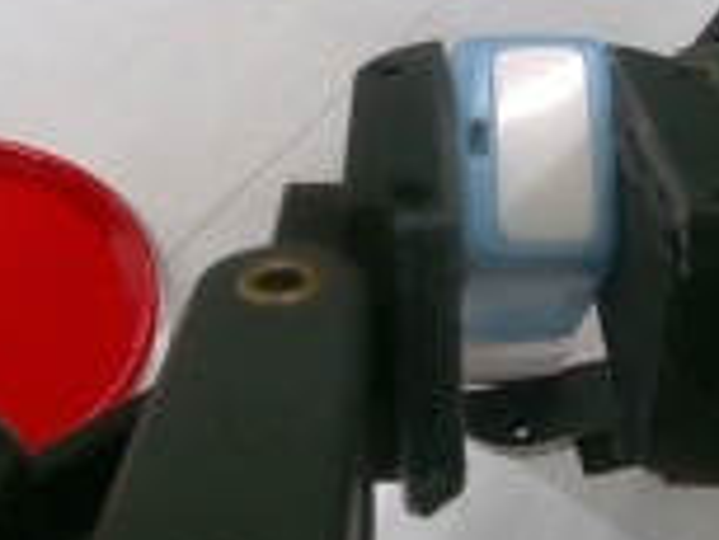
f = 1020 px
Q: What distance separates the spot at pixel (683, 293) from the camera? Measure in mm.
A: About 84 mm.
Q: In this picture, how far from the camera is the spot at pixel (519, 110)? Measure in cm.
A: Roughly 10.3 cm from the viewpoint.
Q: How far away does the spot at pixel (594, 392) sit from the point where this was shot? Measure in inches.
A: 5.2 in, roughly.
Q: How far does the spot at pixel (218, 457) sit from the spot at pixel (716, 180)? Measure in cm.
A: Roughly 4.8 cm.
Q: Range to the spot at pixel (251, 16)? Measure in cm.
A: It's 26.7 cm away.
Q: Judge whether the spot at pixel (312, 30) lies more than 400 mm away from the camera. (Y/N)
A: N.
